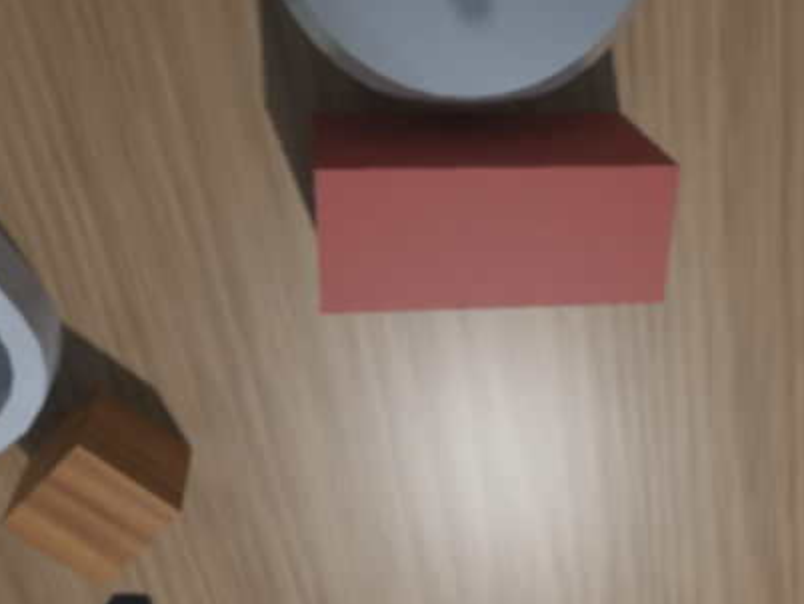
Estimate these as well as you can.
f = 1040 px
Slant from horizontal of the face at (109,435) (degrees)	90 deg
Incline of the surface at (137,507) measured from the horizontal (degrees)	0 deg
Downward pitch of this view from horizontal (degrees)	66 deg
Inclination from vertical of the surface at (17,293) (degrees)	1 deg
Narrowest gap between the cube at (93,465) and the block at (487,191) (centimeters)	7.0cm
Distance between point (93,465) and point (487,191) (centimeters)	11.8cm
